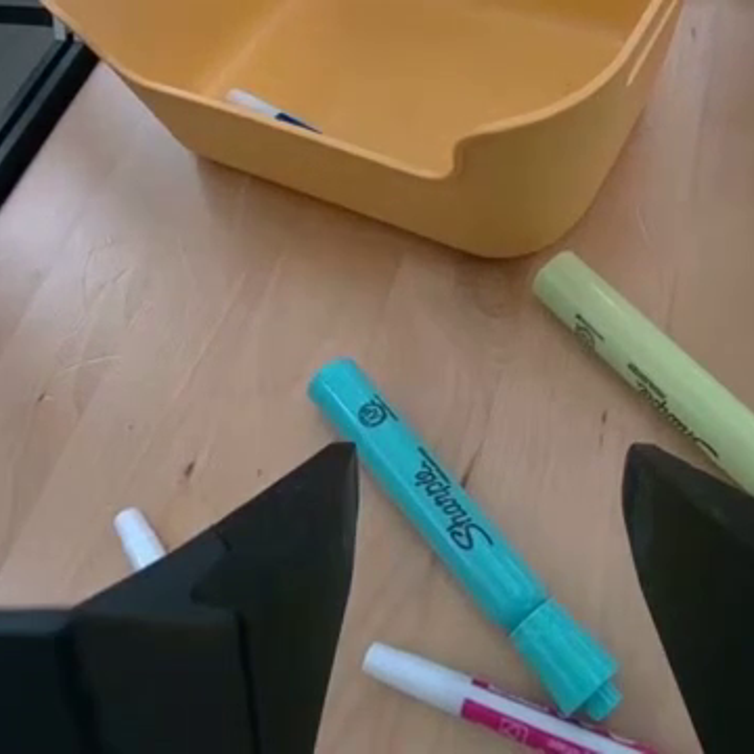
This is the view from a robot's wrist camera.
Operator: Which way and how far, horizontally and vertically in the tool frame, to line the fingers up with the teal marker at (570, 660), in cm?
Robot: 2.6 to the right / 6.8 down
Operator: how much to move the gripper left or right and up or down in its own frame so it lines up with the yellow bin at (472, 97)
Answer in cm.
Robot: 0.9 to the right / 6.5 up
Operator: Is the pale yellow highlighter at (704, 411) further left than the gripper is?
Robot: no
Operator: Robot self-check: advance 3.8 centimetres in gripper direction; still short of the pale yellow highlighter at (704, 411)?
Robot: yes
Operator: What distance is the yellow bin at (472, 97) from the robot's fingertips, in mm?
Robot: 209
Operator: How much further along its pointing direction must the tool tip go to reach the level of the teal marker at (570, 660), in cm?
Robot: 3.5
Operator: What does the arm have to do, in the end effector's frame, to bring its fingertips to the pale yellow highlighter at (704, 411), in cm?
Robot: 6.8 to the right / 2.0 down / 7.9 forward
